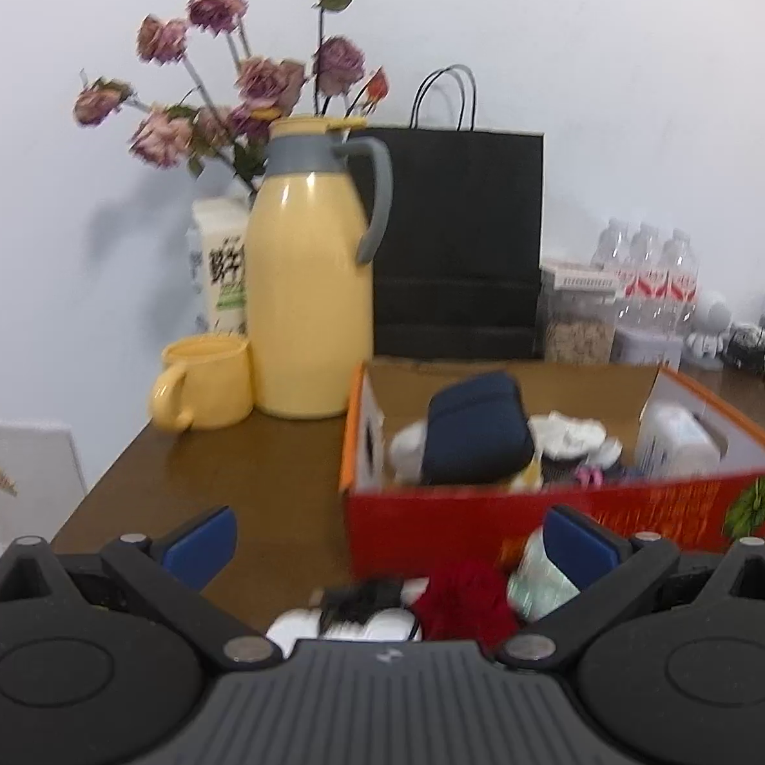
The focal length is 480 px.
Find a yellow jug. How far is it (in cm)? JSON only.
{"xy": [309, 245], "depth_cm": 44.8}
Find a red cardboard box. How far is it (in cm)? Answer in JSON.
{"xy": [402, 530], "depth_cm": 25.6}
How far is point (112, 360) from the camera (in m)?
0.748
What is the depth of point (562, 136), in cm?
64.5
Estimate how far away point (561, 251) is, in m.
0.710
